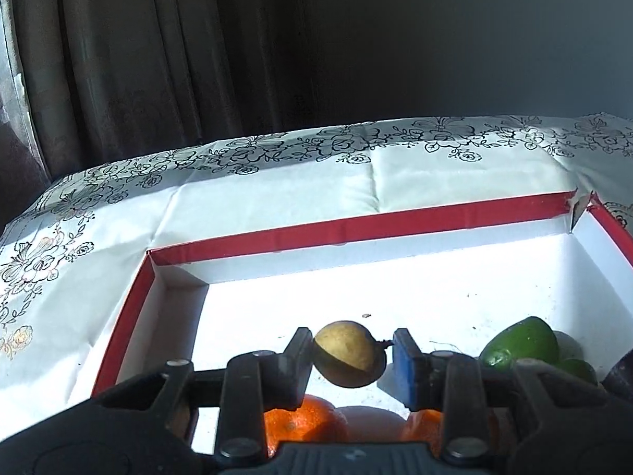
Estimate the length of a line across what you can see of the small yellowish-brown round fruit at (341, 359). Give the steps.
True size ≈ 2.4 cm
Endpoints: (323, 375), (371, 335)
Size in pixels = √((371 − 323)² + (375 − 335)²) = 62 px
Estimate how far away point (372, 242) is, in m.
0.258
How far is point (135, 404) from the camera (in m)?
0.077
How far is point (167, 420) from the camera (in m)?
0.067
